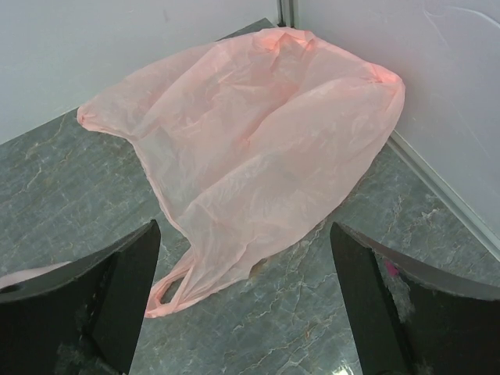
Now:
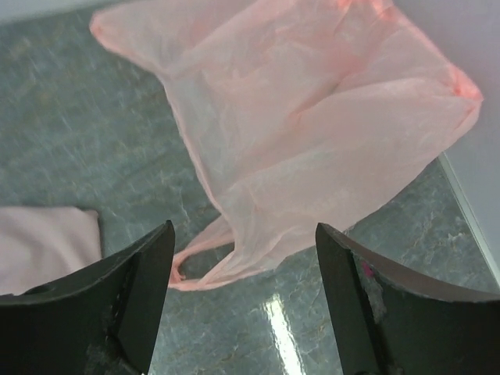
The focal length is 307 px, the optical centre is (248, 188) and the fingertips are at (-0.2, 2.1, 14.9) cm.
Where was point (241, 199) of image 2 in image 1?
[196, 216]
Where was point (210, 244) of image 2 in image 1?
[185, 268]
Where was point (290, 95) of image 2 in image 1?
[236, 125]
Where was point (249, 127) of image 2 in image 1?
[203, 158]
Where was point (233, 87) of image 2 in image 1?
[188, 132]
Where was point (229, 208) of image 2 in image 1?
[187, 226]
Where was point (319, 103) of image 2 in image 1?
[261, 123]
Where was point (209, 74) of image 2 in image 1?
[168, 127]
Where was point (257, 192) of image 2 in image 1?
[210, 207]
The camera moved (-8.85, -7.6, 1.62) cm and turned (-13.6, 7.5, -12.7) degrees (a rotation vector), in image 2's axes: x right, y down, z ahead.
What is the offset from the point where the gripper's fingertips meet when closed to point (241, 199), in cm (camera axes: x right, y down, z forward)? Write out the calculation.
In image 1: (196, 216)
Lens distortion: small
Without the rotation = (196, 216) rotated by (13.6, -7.5, 12.7) degrees = (156, 126)
Shift in x = 156 - 241 = -85 px
Pixels from centre = 156 - 248 = -92 px
Depth = (focal length · move right - pixels from centre · move ahead) / shift = (307 · (-8.85) - (-92) · 1.62) / (-85) = (-2716.95 - (-149.04)) / (-85) = -2567.91 / (-85) = 30.2 cm
Right of the camera = (x - centre x) · depth / focal length = (241 - 248) · 30.2 / 307 = -0.7 cm
Down from the camera = (y - centre y) · depth / focal length = (199 - 188) · 30.2 / 307 = 1.1 cm
Offset = (right, down, depth) - fingertips = (-0.7, 1.1, 30.2) - (-0.2, 2.1, 14.9) = (-0.5, -1.0, 15.3) cm
If I closed now, would that point be between the fingertips? no
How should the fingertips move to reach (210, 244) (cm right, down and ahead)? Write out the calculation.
In image 1: (185, 268)
Lens distortion: small
Without the rotation = (185, 268) rotated by (13.6, -7.5, 12.7) degrees = (136, 175)
Shift in x = 136 - 210 = -74 px
Pixels from centre = 136 - 248 = -112 px
Depth = (focal length · move right - pixels from centre · move ahead) / shift = (307 · (-8.85) - (-112) · 1.62) / (-74) = (-2716.95 - (-181.44)) / (-74) = -2535.51 / (-74) = 34.3 cm
Right of the camera ≈ -4.3 cm
Down from the camera ≈ 6.4 cm
Offset = (right, down, depth) - fingertips = (-4.3, 6.4, 34.3) - (-0.2, 2.1, 14.9) = (-4.1, 4.3, 19.4) cm
If I closed now, would that point be between the fingertips? no
